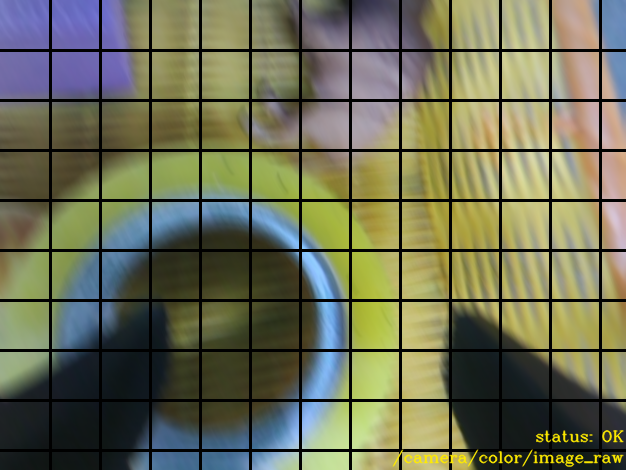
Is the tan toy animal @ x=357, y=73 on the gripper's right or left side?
Right
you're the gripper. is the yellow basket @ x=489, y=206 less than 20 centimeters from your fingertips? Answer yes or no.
Yes
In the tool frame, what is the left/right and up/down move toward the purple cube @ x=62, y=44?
7.7 centimeters left; 7.0 centimeters up
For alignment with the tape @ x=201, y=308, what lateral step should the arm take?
4.6 centimeters left
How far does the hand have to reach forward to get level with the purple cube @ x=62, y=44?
5.6 centimeters
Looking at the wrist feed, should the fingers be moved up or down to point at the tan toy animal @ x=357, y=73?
Up
